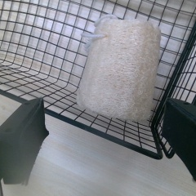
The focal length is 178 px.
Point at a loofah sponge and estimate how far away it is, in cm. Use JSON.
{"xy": [117, 69], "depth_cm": 13.6}
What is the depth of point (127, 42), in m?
0.14
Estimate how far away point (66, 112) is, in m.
0.22
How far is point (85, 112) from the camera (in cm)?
21.0
